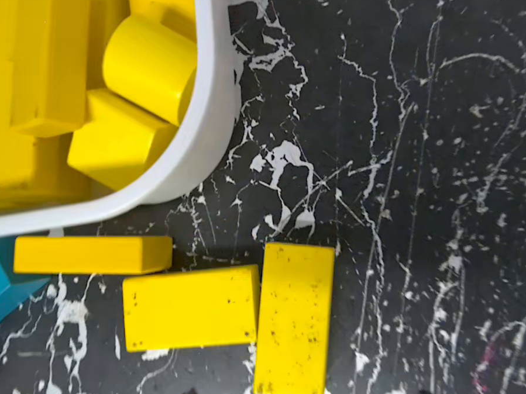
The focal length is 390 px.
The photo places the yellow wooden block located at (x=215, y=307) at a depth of 17cm.
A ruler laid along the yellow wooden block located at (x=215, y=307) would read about 6cm.
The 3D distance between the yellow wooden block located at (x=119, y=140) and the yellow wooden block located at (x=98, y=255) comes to 5cm.
